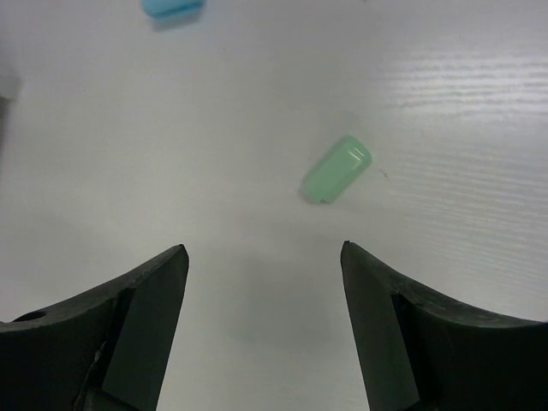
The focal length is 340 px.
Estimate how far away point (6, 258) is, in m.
0.335
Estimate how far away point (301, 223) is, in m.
0.231
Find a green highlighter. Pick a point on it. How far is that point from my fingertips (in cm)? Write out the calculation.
Where the fingertips would meet: at (263, 251), depth ≈ 14.9 cm
Green highlighter: at (336, 171), depth ≈ 20.6 cm
Ahead = object depth - fingertip depth = 20.6 - 14.9 = 5.7 cm
Right of the fingertips ≈ 4.2 cm
Down from the fingertips ≈ -4.1 cm
Distance = √(ahead² + right² + down²) = √(5.7² + 4.2² + (-4.1)²) = 8.2 cm
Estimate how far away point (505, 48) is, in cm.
18.1
